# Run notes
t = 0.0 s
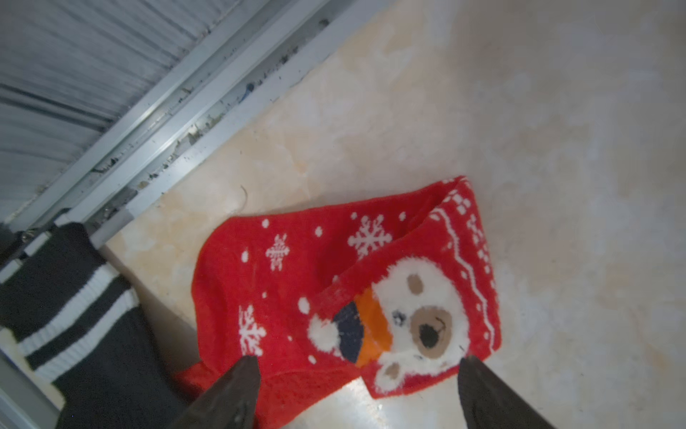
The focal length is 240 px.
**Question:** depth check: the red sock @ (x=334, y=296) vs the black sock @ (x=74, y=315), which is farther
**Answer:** black sock

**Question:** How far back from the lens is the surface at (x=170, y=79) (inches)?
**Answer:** 5.6

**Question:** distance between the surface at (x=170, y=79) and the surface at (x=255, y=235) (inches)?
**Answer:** 4.1

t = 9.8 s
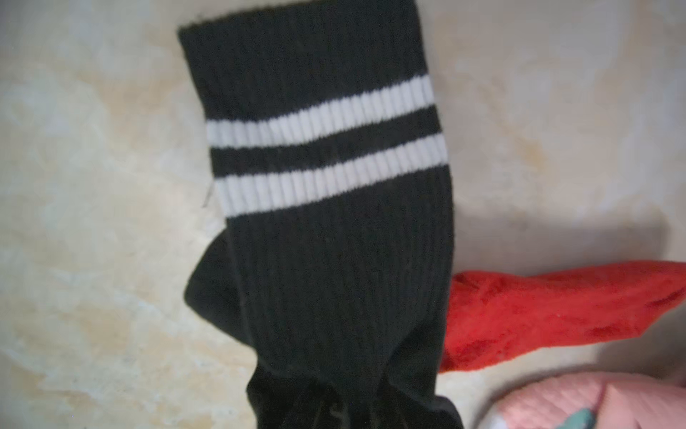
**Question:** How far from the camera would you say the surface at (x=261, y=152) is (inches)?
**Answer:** 3.4

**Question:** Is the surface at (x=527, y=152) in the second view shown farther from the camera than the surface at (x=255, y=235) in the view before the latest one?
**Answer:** No

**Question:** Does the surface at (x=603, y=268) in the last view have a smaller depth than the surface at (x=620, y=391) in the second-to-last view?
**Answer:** Yes

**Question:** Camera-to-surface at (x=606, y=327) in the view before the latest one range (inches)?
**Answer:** 5.2

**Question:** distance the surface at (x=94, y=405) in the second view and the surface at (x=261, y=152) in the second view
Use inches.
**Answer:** 6.2

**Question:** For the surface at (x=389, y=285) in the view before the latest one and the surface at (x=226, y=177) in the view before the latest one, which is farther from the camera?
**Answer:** surface at (x=226, y=177) in the view before the latest one

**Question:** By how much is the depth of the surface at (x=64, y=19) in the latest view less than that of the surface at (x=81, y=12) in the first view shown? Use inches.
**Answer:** 1.4

